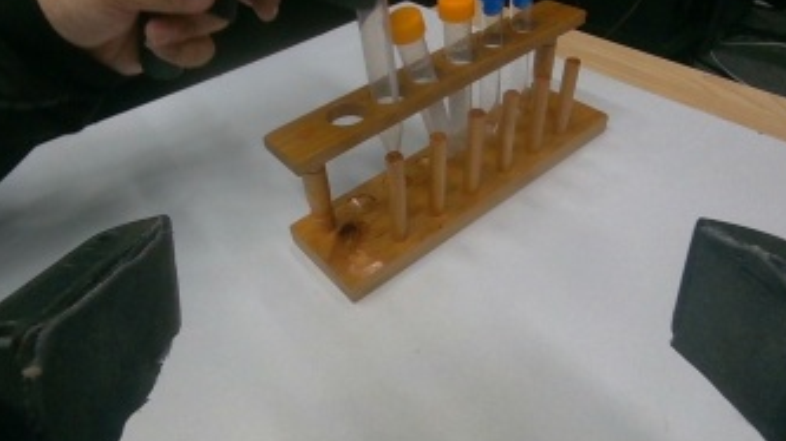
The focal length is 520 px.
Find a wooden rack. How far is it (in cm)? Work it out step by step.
Pixel: (367, 232)
Edge pixels: (291, 227), (574, 86)
Size in pixels = sqrt((574 - 291)**2 + (227 - 86)**2) = 316 px
Actual size ~ 20.7 cm
Distance = focal length * actual size / size in pixels = 520 * 20.7 / 316 = 34.1 cm
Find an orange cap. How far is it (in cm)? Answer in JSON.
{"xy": [404, 15], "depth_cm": 27.5}
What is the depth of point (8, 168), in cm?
31.3
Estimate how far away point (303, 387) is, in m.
0.257
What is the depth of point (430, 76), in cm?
30.3
